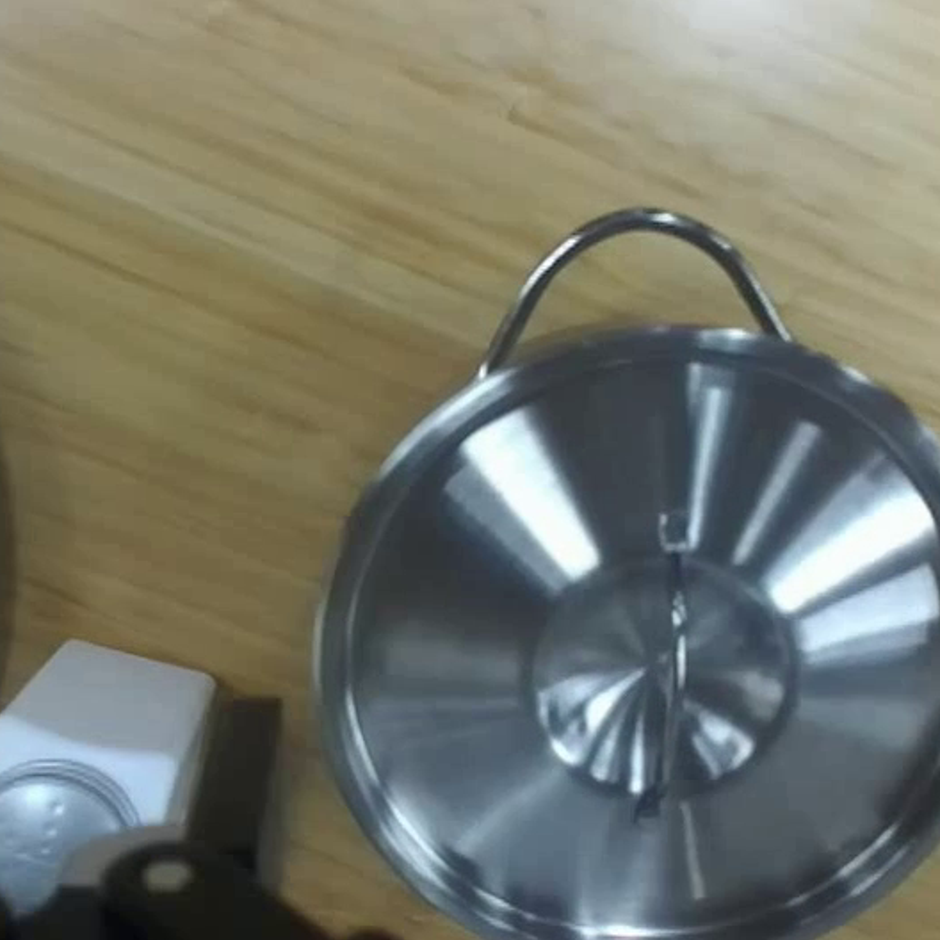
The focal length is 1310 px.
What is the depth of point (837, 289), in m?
0.261
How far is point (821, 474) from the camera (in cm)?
21.7
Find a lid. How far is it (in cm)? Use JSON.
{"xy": [668, 616], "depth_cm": 22.1}
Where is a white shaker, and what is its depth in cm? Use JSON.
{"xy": [98, 732], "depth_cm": 24.3}
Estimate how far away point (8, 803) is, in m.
0.228
